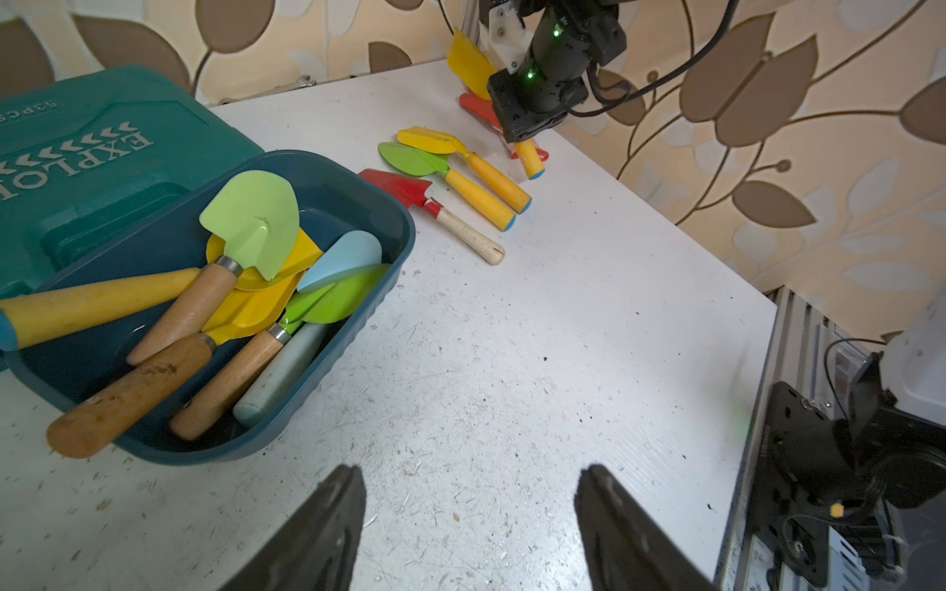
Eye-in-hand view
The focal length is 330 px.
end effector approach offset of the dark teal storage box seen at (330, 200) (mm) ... 291
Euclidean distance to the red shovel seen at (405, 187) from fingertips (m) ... 0.35
